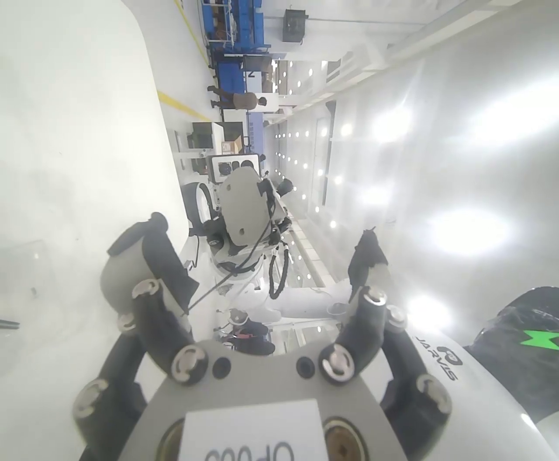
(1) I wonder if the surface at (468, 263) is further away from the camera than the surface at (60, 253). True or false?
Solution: True
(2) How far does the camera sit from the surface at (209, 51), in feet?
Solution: 15.5 ft
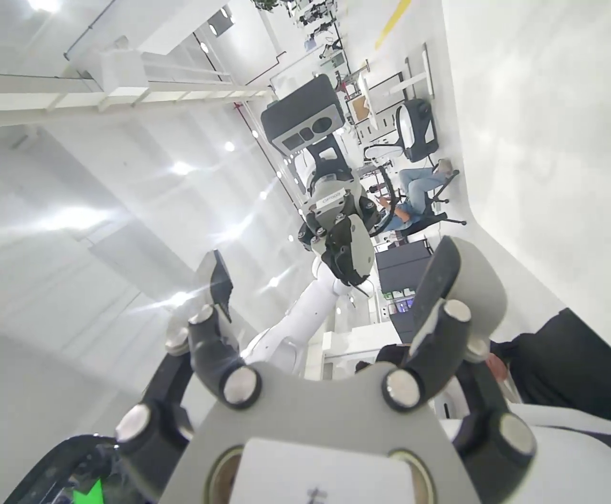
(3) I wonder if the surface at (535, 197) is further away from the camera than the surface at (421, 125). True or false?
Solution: False
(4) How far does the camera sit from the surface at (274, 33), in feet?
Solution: 16.9 ft
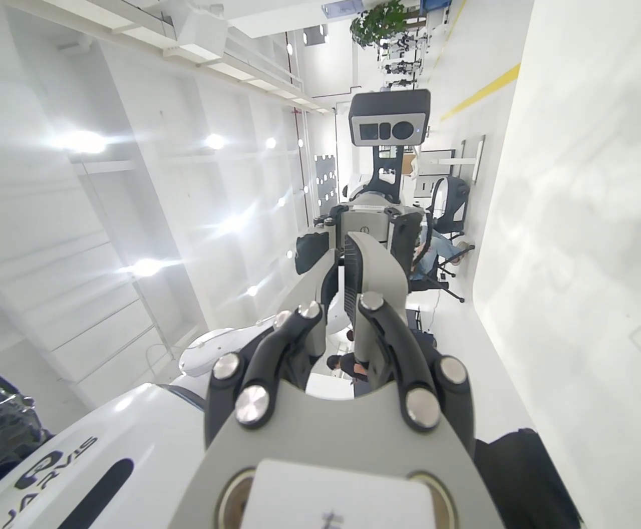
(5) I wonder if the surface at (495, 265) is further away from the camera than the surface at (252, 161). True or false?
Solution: False
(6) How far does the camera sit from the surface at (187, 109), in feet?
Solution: 12.8 ft
